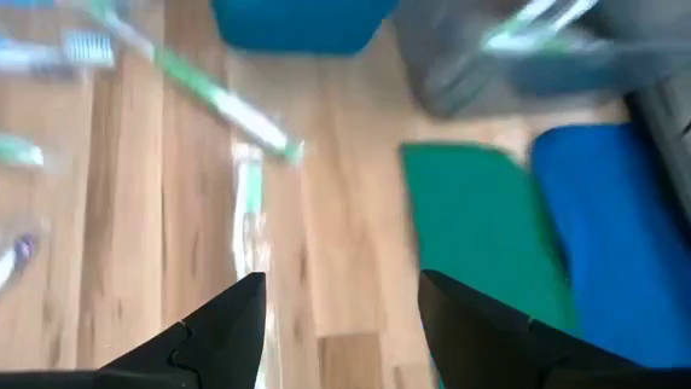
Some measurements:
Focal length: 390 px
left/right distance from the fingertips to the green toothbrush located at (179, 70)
The left/right gap between the gripper fingers and the green toothbrush located at (179, 70) measures 102 millimetres to the left.
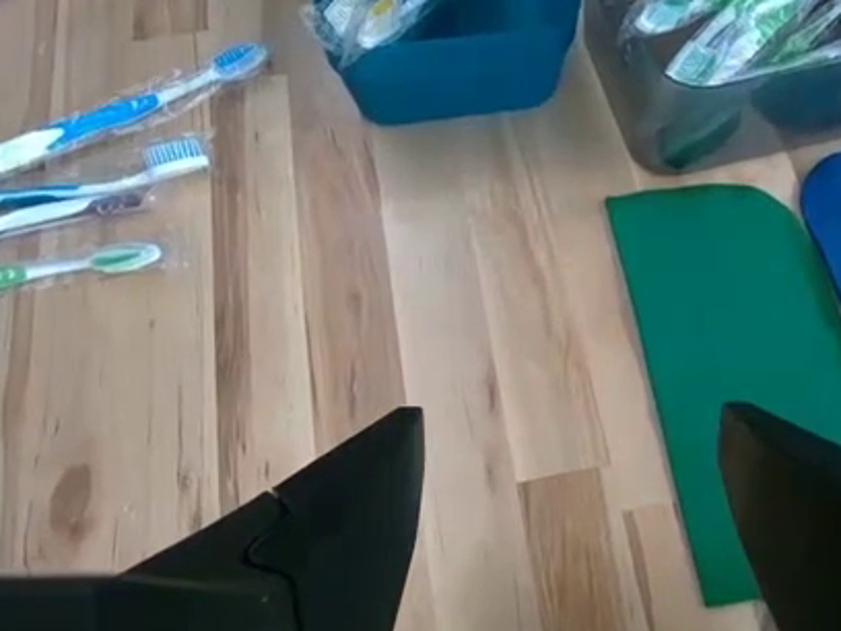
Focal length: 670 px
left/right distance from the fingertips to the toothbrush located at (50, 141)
The left/right gap between the gripper fingers and the toothbrush located at (50, 141) measures 261 millimetres to the left.
